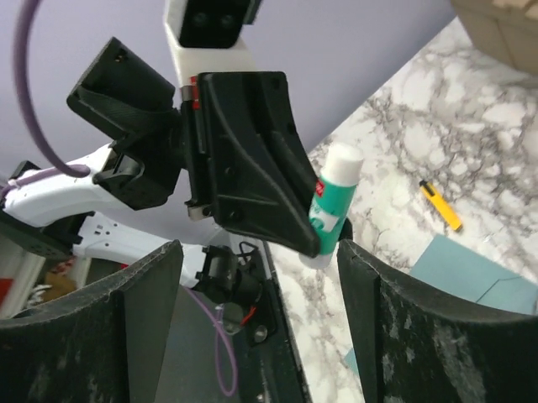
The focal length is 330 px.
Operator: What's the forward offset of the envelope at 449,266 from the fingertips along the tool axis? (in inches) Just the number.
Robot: 5.0
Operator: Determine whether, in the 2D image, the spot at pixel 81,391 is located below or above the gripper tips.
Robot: below
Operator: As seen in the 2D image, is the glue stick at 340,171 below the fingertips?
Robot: no
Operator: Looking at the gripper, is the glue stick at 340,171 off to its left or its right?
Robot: right
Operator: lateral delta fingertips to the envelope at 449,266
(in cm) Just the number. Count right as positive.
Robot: 23.4
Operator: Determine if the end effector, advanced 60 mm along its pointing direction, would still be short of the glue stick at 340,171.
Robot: no
